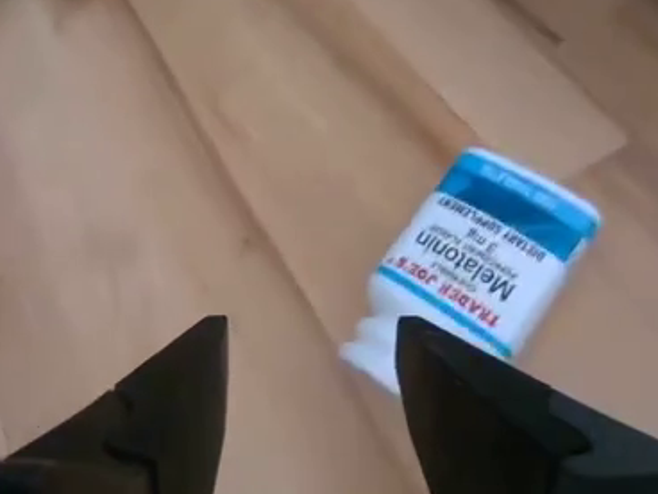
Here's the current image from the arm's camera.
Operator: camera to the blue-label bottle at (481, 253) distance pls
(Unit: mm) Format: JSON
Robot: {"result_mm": 182}
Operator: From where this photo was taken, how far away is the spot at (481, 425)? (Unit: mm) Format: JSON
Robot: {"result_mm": 76}
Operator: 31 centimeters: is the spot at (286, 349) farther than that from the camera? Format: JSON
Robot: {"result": false}
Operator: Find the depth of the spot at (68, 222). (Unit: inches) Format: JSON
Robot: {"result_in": 10.4}
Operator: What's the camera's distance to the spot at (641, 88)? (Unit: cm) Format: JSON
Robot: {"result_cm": 23.5}
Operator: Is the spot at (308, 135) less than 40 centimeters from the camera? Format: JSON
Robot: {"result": true}
